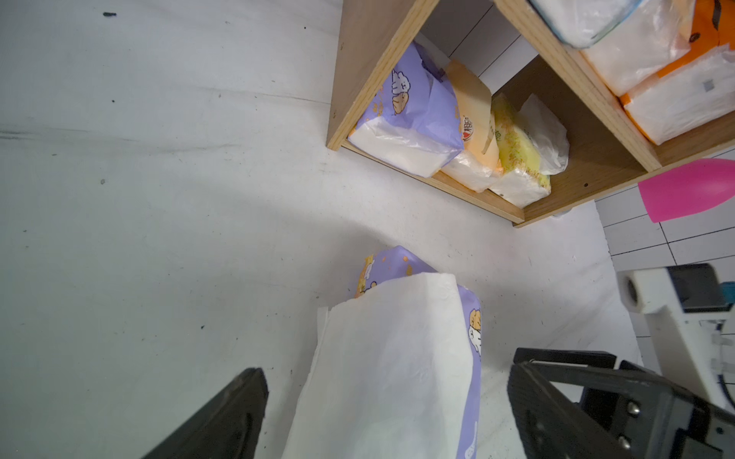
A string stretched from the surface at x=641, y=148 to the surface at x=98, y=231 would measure 429 millimetres.
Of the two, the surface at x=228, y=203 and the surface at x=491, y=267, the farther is the surface at x=491, y=267.
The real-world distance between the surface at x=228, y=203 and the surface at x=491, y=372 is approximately 300 millimetres.
